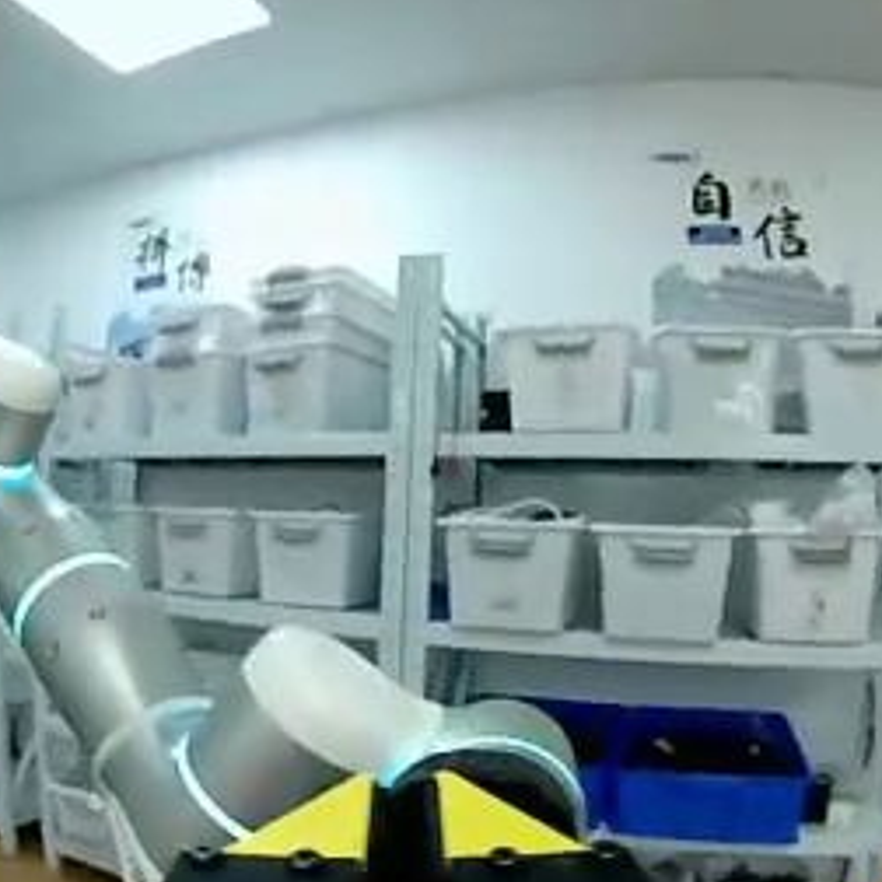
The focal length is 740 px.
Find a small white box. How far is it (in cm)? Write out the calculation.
Pixel: (313, 554)
Endpoints: (316, 512), (316, 607)
Span in pixels = 607 - 512 = 95 px
Real span ≈ 22.7 cm
Distance = focal length · real span / span in pixels = 740 · 22.7 / 95 = 176.8 cm
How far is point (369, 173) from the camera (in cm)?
231.4
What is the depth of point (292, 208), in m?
2.406
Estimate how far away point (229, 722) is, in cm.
35.4
